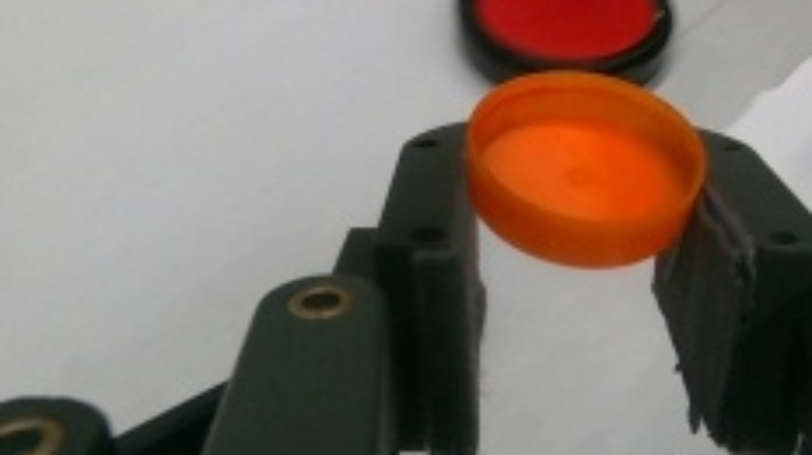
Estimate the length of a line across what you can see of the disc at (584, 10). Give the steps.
Physical size: about 6.6 cm
Opposite edges: (459, 8), (669, 13)
Size in the image = sqrt((669 - 459)^2 + (13 - 8)^2) = 210 px
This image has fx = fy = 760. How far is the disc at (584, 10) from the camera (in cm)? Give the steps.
Depth = focal length * physical size / size in the image = 760 * 6.6 / 210 = 23.9 cm
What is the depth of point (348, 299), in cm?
7.3
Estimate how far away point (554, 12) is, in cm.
23.8
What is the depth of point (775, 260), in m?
0.070
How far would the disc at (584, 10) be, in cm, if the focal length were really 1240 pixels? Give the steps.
Depth = focal length * physical size / size in the image = 1240 * 6.6 / 210 = 39.0 cm
